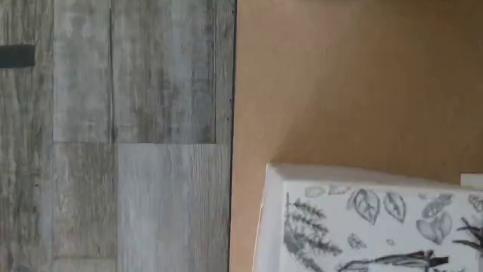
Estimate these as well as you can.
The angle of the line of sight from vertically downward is 2 degrees.
